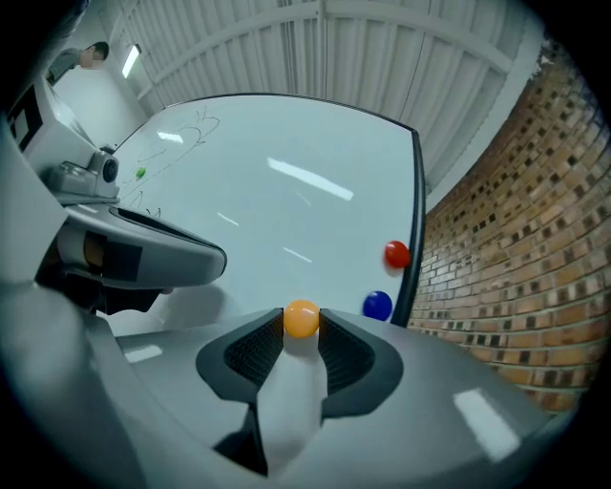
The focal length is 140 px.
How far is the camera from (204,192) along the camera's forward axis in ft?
0.55

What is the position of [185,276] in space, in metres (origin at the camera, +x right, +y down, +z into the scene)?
(-0.073, 0.022, 0.072)

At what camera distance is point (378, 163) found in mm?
192

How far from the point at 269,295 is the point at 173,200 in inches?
7.78

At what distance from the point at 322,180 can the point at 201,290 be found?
18.6cm

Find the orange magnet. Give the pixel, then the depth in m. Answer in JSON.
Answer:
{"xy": [303, 318], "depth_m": 0.105}

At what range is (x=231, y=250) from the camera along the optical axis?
0.14m

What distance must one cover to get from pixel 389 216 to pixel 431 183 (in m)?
1.79

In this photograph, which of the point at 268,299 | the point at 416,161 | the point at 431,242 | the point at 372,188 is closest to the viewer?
the point at 268,299

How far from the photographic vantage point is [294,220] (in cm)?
15.2

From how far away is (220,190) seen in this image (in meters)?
0.17

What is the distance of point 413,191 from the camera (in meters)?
0.17

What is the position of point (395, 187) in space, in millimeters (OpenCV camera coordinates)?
(126, -75, 174)

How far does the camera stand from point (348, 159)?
0.19 meters

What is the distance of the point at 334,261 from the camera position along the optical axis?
0.14m

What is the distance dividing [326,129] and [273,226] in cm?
21.9

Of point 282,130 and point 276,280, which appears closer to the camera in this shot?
point 276,280

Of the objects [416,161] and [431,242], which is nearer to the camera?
[416,161]
